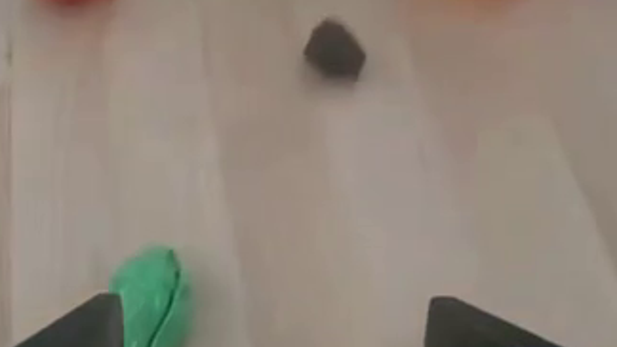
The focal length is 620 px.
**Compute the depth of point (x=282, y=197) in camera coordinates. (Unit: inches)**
The estimated depth of point (x=282, y=197) from the camera is 10.3 in.

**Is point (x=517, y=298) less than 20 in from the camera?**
Yes.

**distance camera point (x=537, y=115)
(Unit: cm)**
In camera coordinates, point (x=537, y=115) has a depth of 28.3 cm.

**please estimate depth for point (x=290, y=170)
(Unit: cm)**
From the viewpoint of this photo, point (x=290, y=170) is 26.7 cm away.

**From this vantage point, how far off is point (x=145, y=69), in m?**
From where the picture was taken, point (x=145, y=69) is about 0.292 m away.

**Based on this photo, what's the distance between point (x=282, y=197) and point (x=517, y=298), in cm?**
Taking depth into account, point (x=282, y=197) and point (x=517, y=298) are 9.8 cm apart.

